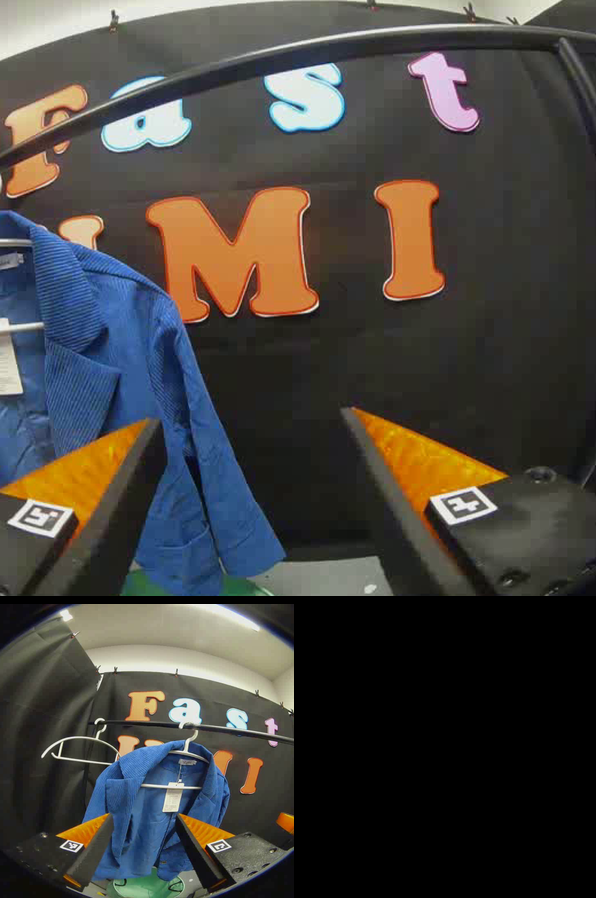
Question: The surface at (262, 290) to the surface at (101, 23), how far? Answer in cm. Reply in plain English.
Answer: I get 108.3 centimetres.

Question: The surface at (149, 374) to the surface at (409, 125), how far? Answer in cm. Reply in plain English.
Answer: I get 89.2 centimetres.

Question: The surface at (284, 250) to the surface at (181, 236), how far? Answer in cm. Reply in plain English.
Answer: I get 24.6 centimetres.

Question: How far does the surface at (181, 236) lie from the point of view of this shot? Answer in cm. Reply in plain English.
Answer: Roughly 81.1 centimetres from the viewpoint.

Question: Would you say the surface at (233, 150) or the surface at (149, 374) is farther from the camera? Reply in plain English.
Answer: The surface at (233, 150) is further.

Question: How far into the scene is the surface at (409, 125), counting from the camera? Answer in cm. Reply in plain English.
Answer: 83.4 centimetres from the camera.

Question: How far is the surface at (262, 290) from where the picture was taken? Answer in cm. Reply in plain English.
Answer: Somewhere near 84.6 centimetres.

